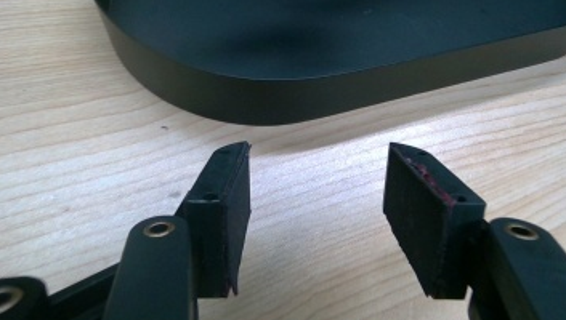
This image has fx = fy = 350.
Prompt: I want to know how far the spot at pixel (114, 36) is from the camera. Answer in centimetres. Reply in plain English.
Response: Estimated at 14.1cm.

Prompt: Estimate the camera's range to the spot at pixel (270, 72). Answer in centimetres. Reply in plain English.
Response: It's 16.2cm away.

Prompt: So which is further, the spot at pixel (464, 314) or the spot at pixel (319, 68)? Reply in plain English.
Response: The spot at pixel (319, 68), by depth.

